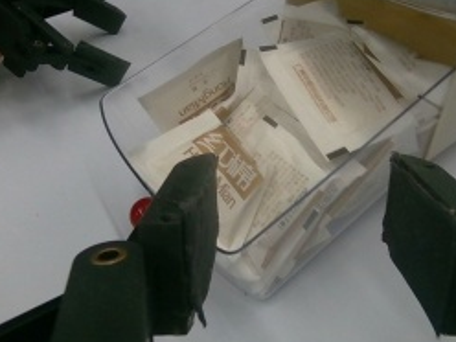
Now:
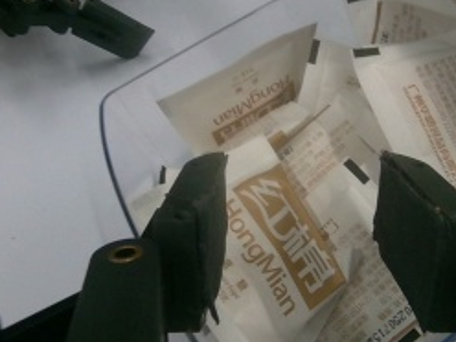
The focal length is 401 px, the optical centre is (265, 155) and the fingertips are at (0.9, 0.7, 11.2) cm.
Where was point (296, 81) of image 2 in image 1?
[234, 80]
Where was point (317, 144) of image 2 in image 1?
[247, 113]
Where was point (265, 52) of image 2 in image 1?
[209, 60]
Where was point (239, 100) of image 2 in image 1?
[196, 96]
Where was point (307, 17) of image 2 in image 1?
[236, 34]
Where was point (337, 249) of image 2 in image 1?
[260, 166]
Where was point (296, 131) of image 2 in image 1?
[234, 107]
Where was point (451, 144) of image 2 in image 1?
[324, 95]
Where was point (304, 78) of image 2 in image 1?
[237, 75]
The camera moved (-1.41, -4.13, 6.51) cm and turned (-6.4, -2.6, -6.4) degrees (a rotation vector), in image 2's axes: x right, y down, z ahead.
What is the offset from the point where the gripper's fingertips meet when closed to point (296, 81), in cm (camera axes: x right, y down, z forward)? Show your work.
Match in image 1: (234, 80)
Lens distortion: small
With the camera's turn undone = (234, 80) rotated by (6.4, 2.6, 6.4) degrees = (263, 31)
Parallax in y = 31 - 81 = -50 px
Pixels from centre = 31 - 155 = -124 px
Depth = (focal length · move down - pixels from centre · move ahead) / parallax = (401 · (-4.13) - (-124) · 6.51) / (-50) = (-1656.13 - (-807.24)) / (-50) = -848.89 / (-50) = 17.0 cm
Right of the camera = (x - centre x) · depth / focal length = (296 - 265) · 17.0 / 401 = 1.3 cm
Down from the camera = (y - centre y) · depth / focal length = (81 - 155) · 17.0 / 401 = -3.1 cm
From the fingertips = (right, down, depth) - fingertips = (1.3, -3.1, 17.0) - (0.9, 0.7, 11.2) = (0.4, -3.8, 5.8) cm
Between the fingers? no
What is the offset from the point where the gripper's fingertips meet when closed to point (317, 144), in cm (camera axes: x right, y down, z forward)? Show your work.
Match in image 1: (247, 113)
Lens distortion: small
With the camera's turn undone = (247, 113) rotated by (6.4, 2.6, 6.4) degrees = (272, 66)
Parallax in y = 66 - 144 = -78 px
Pixels from centre = 66 - 155 = -89 px
Depth = (focal length · move down - pixels from centre · move ahead) / parallax = (401 · (-4.13) - (-89) · 6.51) / (-78) = (-1656.13 - (-579.39)) / (-78) = -1076.74 / (-78) = 13.8 cm
Right of the camera = (x - centre x) · depth / focal length = (317 - 265) · 13.8 / 401 = 1.8 cm
Down from the camera = (y - centre y) · depth / focal length = (144 - 155) · 13.8 / 401 = -0.4 cm
From the fingertips = (right, down, depth) - fingertips = (1.8, -0.4, 13.8) - (0.9, 0.7, 11.2) = (0.9, -1.1, 2.6) cm
Between the fingers? no
